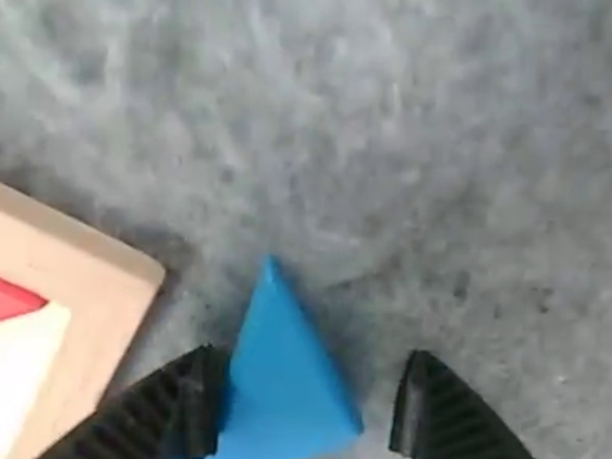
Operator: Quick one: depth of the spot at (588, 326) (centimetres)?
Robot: about 12.0cm
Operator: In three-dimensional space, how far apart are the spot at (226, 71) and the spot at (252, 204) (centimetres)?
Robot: about 2.1cm
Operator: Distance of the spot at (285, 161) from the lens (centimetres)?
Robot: about 10.7cm
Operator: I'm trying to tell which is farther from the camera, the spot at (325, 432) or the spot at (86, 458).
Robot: the spot at (325, 432)
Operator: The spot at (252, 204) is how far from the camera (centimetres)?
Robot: about 10.9cm
